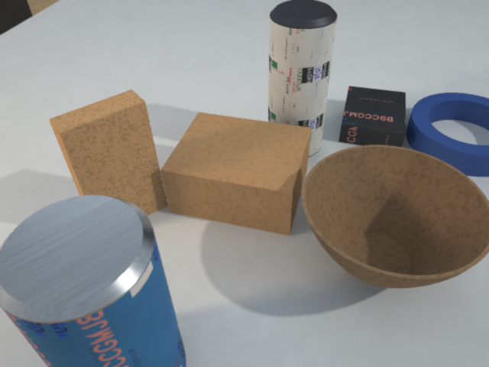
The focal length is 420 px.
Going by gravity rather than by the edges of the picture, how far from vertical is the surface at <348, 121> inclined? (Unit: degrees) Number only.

89

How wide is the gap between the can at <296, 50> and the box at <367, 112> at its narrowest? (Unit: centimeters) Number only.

1.9

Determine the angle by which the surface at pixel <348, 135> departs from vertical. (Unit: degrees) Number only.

0

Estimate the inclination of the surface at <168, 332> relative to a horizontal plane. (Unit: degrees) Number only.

90

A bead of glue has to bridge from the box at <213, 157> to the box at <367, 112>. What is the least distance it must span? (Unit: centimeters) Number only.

5.5

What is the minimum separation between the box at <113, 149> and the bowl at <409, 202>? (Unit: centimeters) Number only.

11.6

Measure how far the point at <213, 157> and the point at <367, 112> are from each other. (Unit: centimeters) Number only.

18.0

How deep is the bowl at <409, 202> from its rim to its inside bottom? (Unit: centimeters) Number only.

5.9

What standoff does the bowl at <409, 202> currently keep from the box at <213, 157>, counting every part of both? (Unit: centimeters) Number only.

1.3

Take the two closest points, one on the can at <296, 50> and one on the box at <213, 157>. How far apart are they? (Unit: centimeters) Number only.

0.7

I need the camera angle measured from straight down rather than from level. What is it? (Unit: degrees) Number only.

48

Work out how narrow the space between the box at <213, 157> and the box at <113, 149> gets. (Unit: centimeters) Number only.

0.5

